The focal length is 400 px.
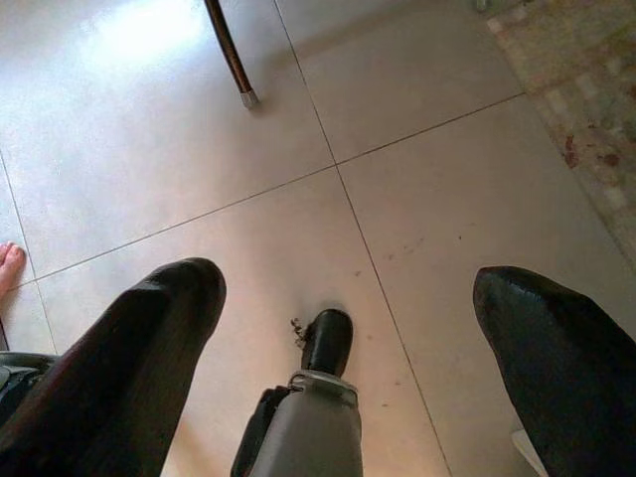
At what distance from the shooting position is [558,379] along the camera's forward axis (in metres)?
0.070

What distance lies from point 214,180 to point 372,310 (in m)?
0.349

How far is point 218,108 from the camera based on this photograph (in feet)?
2.299

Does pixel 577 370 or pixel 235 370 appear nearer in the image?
pixel 577 370

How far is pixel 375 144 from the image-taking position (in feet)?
2.202

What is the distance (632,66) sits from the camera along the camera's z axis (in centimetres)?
63.7

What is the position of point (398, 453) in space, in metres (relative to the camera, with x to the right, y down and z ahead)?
(0.127, 0.344, 0.632)

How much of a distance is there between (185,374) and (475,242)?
0.627 m

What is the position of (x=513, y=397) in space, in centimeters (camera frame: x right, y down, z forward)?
(4.3, 3.5, 8.7)

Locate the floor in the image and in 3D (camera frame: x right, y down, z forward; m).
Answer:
(328,119), at (0.017, -0.197, 0.681)

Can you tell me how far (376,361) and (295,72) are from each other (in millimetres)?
505

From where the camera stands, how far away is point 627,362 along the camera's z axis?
2.48 inches

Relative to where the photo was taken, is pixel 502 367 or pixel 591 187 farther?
pixel 591 187

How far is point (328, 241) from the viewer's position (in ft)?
2.192

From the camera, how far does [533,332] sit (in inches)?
3.06

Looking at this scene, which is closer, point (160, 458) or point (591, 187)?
point (160, 458)

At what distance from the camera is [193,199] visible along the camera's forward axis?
698mm

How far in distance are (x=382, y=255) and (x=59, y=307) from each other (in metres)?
0.581
